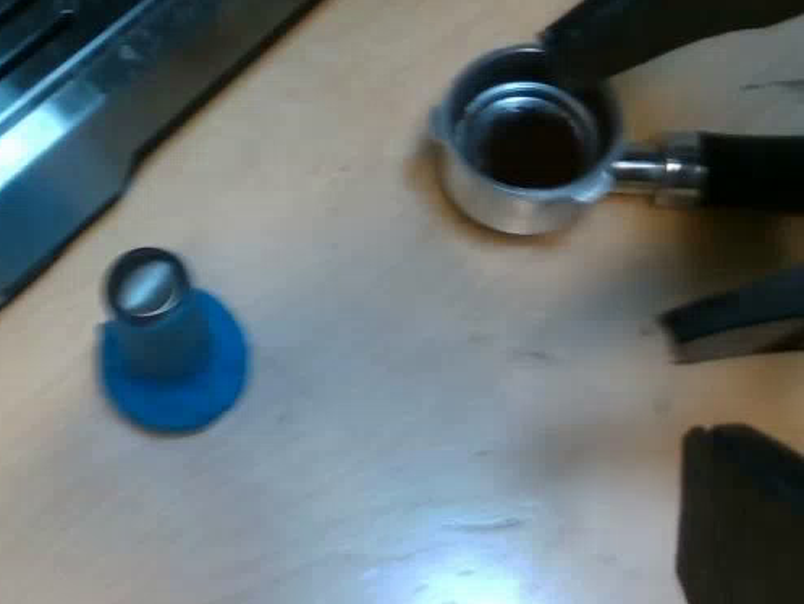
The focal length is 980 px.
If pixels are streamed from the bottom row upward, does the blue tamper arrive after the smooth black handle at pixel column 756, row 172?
no
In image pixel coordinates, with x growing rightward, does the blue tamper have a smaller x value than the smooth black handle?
yes
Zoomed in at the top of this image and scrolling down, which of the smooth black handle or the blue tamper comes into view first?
the smooth black handle
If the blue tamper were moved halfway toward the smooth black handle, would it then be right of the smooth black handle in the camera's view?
no
